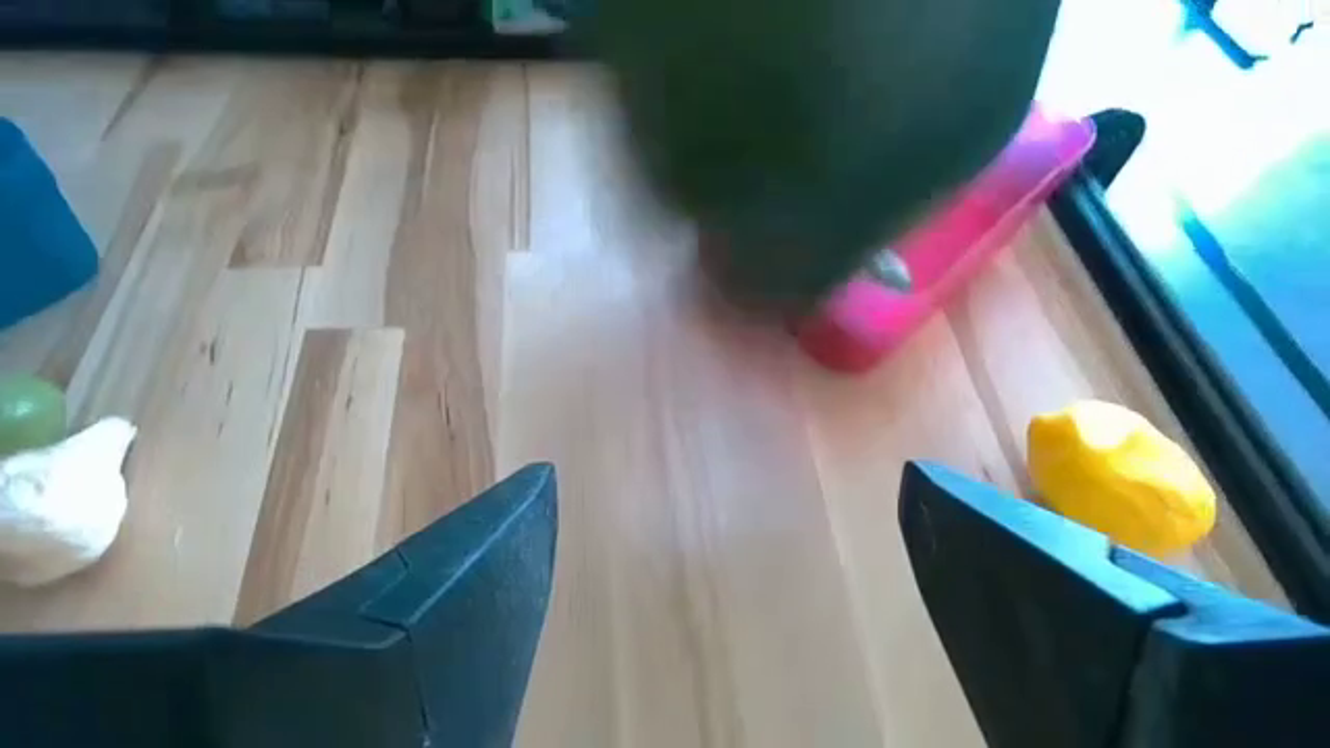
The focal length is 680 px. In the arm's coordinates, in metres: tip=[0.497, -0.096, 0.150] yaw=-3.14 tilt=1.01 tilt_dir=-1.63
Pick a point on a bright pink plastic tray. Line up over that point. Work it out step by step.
Bright pink plastic tray: at (869, 314)
Where the gripper would land: (666, 699)
Offset right in the image ~ 0.076 m
Offset up in the image ~ 0.135 m
Image right, in the arm's axes = (cos(yaw), sin(yaw)) = (cos(-3.14), sin(-3.14)) = (-1.000, -0.002)
Image up, in the arm's axes = (-sin(yaw), cos(yaw)) = (0.002, -1.000)
Move = offset right * image right + offset up * image up = 0.076 * (-1.000, -0.002) + 0.135 * (0.002, -1.000) = (-0.076, -0.135) m
Target = tip + move = (0.497, -0.096) + (-0.076, -0.135) = (0.421, -0.231) m
Length of the move = sqrt((-0.076)**2 + (-0.135)**2) = 0.155 m
Lined up to begin with (within 0.02 m)? 0.155 >= 0.02, so no
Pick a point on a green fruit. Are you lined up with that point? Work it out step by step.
Green fruit: at (30, 395)
Where the gripper would land: (666, 699)
Offset right in the image ~ -0.234 m
Offset up in the image ~ 0.087 m
Image right, in the arm's axes = (cos(yaw), sin(yaw)) = (cos(-3.14), sin(-3.14)) = (-1.000, -0.002)
Image up, in the arm's axes = (-sin(yaw), cos(yaw)) = (0.002, -1.000)
Move = offset right * image right + offset up * image up = -0.234 * (-1.000, -0.002) + 0.087 * (0.002, -1.000) = (0.234, -0.087) m
Target = tip + move = (0.497, -0.096) + (0.234, -0.087) = (0.731, -0.183) m
Length of the move = sqrt(0.234**2 + (-0.087)**2) = 0.250 m
Lined up (within 0.02 m)? 0.250 >= 0.02, so no
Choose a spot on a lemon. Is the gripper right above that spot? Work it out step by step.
Lemon: at (1114, 474)
Where the gripper would land: (666, 699)
Offset right in the image ~ 0.164 m
Offset up in the image ~ 0.072 m
Image right, in the arm's axes = (cos(yaw), sin(yaw)) = (cos(-3.14), sin(-3.14)) = (-1.000, -0.002)
Image up, in the arm's axes = (-sin(yaw), cos(yaw)) = (0.002, -1.000)
Move = offset right * image right + offset up * image up = 0.164 * (-1.000, -0.002) + 0.072 * (0.002, -1.000) = (-0.164, -0.072) m
Target = tip + move = (0.497, -0.096) + (-0.164, -0.072) = (0.333, -0.168) m
Length of the move = sqrt((-0.164)**2 + (-0.072)**2) = 0.179 m
Lined up (within 0.02 m)? 0.179 >= 0.02, so no
